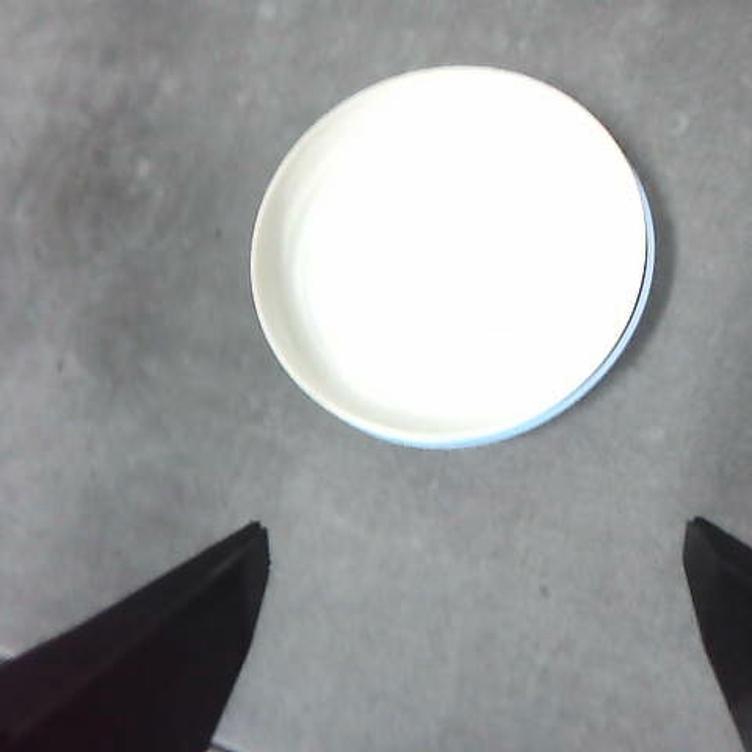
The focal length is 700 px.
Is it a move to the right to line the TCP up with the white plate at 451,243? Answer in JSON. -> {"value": false}
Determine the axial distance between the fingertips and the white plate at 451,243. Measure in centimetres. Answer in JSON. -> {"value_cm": 28.7}
